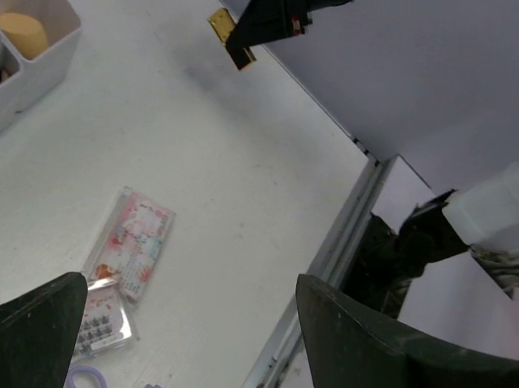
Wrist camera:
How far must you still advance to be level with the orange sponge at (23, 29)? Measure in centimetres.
27.5
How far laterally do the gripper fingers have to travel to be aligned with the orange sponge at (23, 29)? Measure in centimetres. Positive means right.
-15.5
